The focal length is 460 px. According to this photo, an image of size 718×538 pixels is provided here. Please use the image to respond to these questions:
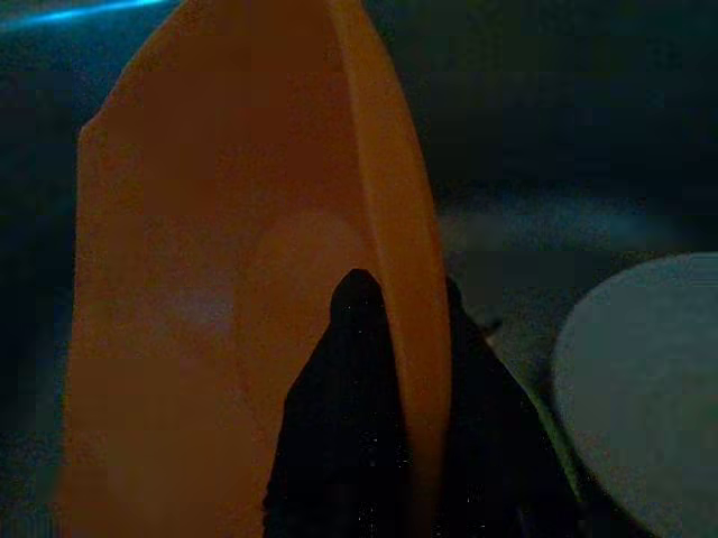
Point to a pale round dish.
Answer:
[645, 381]

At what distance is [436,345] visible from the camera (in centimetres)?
6.2

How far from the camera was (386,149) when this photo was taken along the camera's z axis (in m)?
0.07

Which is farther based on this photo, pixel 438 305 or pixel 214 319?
pixel 214 319

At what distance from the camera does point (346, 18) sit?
0.241 ft

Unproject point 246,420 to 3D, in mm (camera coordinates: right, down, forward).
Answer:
(-41, 58, 162)

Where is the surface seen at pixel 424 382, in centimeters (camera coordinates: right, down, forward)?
(0.9, 1.7, 6.1)

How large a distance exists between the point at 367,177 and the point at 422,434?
37mm

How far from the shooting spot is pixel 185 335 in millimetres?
181

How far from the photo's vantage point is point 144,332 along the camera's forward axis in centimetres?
19.2

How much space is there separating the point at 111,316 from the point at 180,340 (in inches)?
1.82

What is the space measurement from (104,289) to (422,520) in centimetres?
19.3

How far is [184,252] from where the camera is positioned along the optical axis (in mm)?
180

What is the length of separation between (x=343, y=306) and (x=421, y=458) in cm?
2.6

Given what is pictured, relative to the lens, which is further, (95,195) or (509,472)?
(95,195)

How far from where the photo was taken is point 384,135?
6.8 centimetres

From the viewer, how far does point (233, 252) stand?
168 millimetres

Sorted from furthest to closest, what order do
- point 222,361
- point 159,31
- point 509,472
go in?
1. point 222,361
2. point 159,31
3. point 509,472
